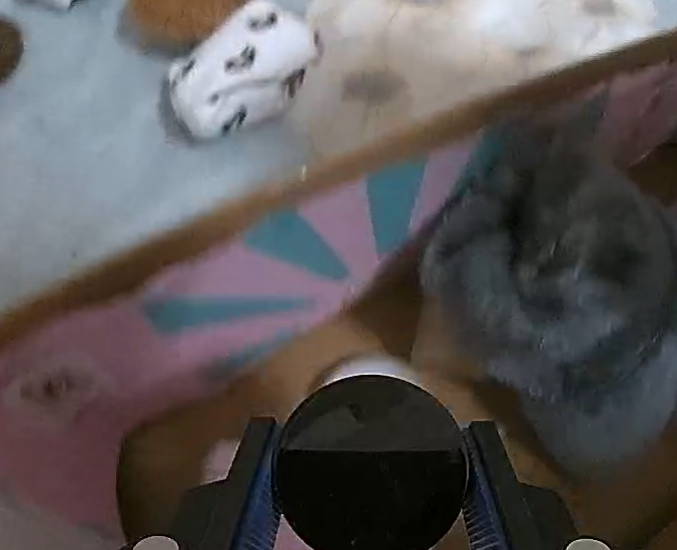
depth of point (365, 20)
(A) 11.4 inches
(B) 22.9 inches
A

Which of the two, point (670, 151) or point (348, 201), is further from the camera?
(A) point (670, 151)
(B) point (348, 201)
A

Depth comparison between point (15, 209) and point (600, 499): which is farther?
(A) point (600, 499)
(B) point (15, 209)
B

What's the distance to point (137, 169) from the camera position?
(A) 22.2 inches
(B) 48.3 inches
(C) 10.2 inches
C

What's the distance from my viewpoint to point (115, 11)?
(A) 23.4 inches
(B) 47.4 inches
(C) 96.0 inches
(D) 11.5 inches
D

